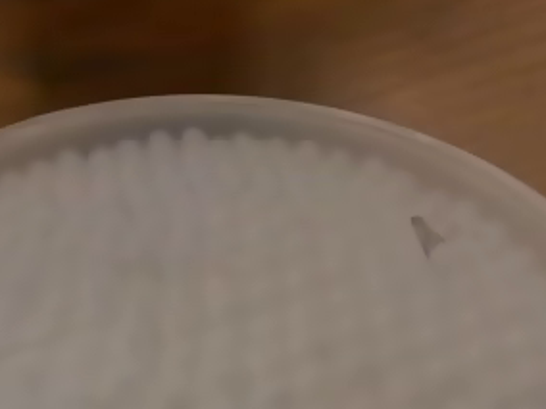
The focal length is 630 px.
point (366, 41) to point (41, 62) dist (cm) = 8.5
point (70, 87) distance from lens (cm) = 16.4
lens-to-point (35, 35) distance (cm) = 15.9
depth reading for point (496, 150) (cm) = 18.2
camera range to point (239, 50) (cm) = 16.6
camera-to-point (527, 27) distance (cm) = 17.3
